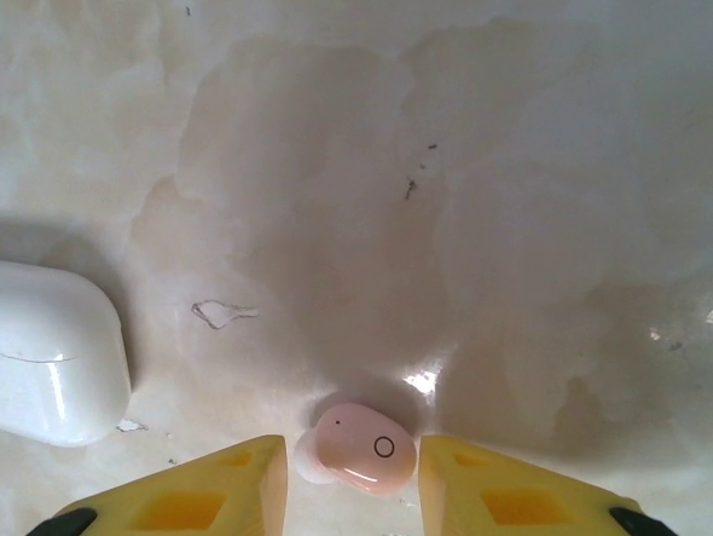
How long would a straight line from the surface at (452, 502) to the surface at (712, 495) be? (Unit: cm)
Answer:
Roughly 5.7 centimetres.
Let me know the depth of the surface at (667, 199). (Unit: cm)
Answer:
Roughly 7.2 centimetres.
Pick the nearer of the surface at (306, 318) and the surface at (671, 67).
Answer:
The surface at (671, 67).
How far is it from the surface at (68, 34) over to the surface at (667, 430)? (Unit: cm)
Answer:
Roughly 13.5 centimetres.
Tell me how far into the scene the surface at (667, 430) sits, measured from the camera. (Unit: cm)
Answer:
Roughly 8.4 centimetres.
